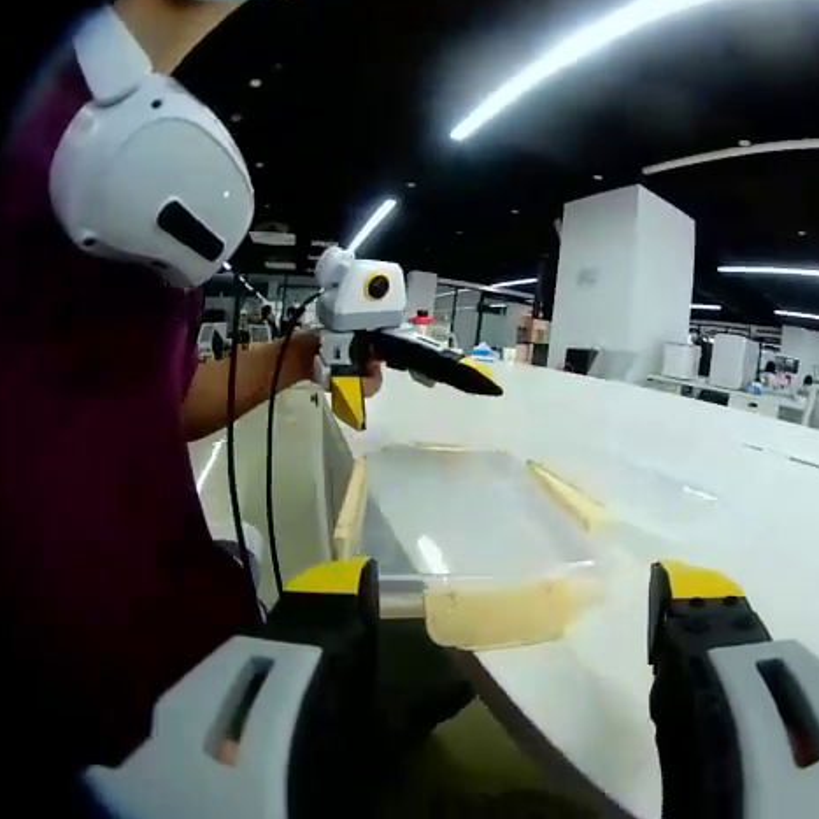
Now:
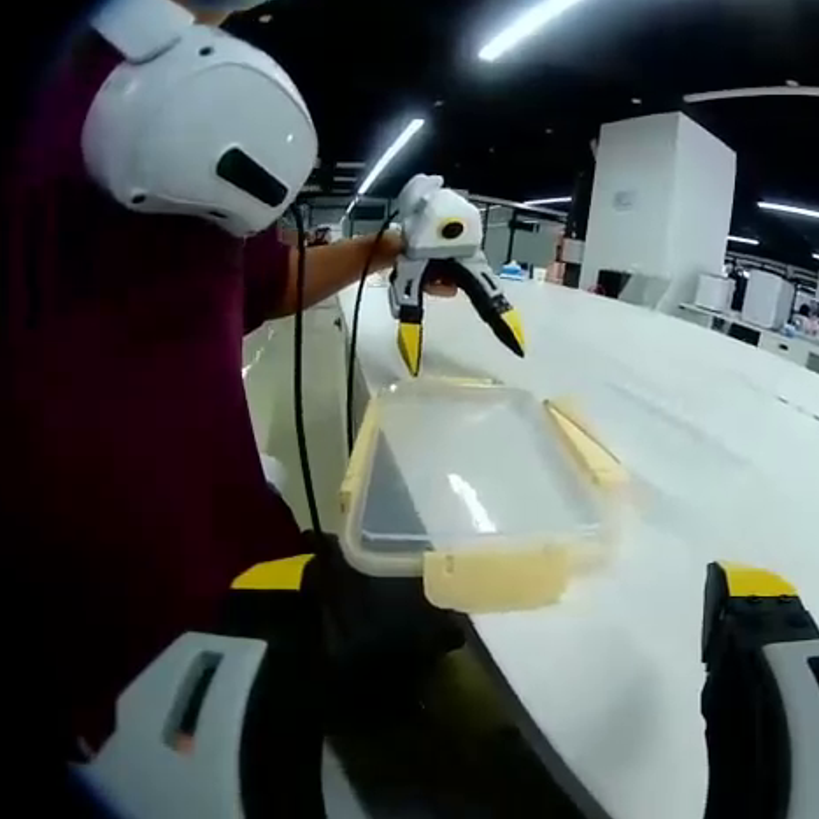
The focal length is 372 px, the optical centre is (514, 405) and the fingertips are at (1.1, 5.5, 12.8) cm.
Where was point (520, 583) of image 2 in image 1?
[522, 617]
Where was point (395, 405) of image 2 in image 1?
[381, 466]
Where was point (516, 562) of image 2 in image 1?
[516, 596]
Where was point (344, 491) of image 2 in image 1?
[337, 538]
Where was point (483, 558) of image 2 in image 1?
[483, 593]
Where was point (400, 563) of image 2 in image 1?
[401, 604]
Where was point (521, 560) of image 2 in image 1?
[521, 594]
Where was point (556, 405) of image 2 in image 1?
[539, 464]
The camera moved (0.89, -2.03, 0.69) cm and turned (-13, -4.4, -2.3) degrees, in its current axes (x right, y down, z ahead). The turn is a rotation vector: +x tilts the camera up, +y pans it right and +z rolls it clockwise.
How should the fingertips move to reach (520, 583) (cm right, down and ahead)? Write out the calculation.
Match in image 1: (522, 617)
Lens distortion: too large to triangulate
Depth by eye ≈ 13.9 cm
Right of the camera ≈ 0.2 cm
Down from the camera ≈ 7.2 cm
Offset = (right, down, depth) - fingertips = (0.2, 7.2, 13.9) - (1.1, 5.5, 12.8) = (-0.9, 1.7, 1.1) cm
Would the fingertips close on that exact spot? maybe
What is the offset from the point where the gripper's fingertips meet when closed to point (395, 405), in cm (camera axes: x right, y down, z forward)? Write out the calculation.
Match in image 1: (381, 466)
Lens distortion: too large to triangulate
Depth by eye ≈ 29.0 cm
Right of the camera ≈ -9.6 cm
Down from the camera ≈ 0.0 cm
Offset = (right, down, depth) - fingertips = (-9.6, 0.0, 29.0) - (1.1, 5.5, 12.8) = (-10.7, -5.5, 16.2) cm
Would the fingertips close on that exact spot? no
